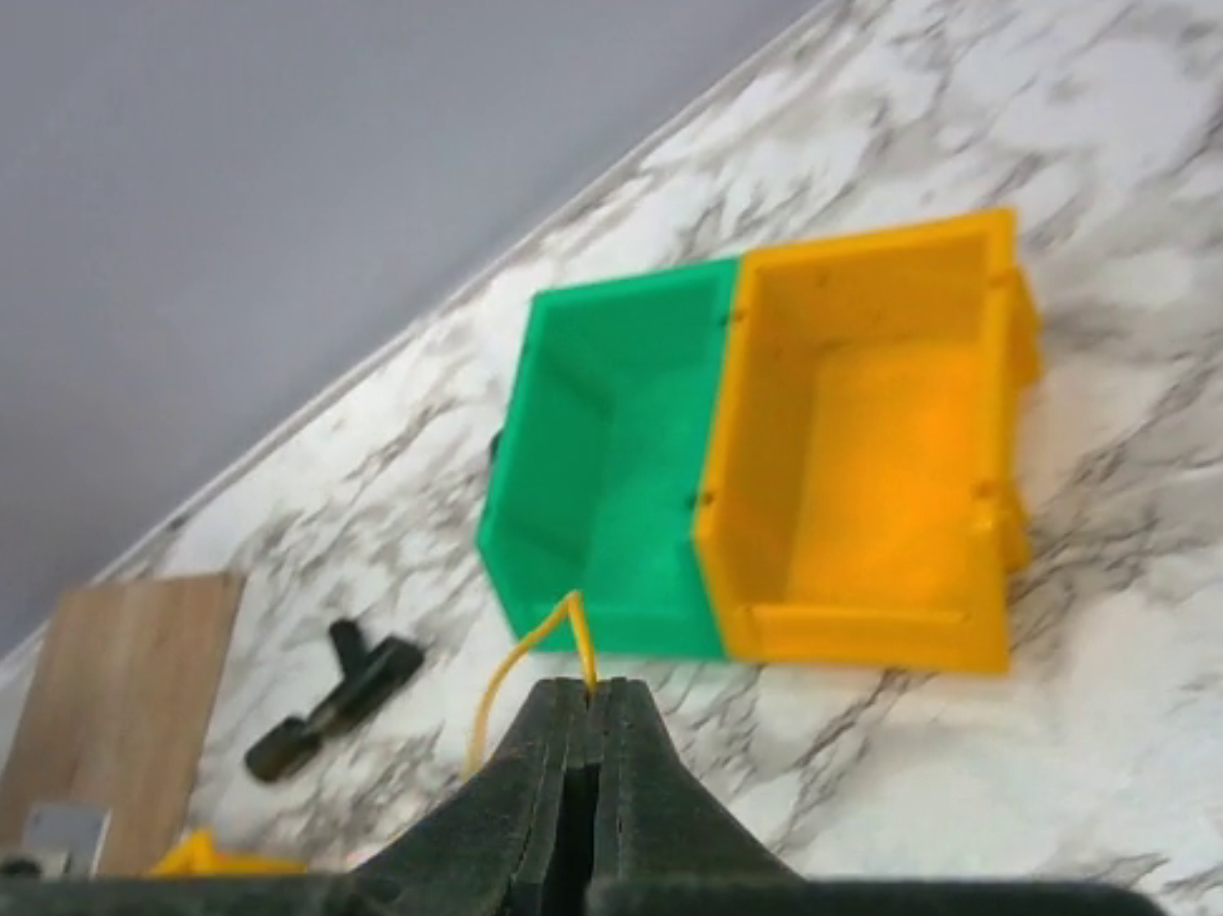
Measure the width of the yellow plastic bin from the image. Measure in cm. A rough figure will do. About 12 cm.
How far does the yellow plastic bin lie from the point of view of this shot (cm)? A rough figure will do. About 46 cm.
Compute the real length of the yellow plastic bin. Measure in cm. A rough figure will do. About 18 cm.
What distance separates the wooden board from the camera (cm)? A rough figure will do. About 71 cm.
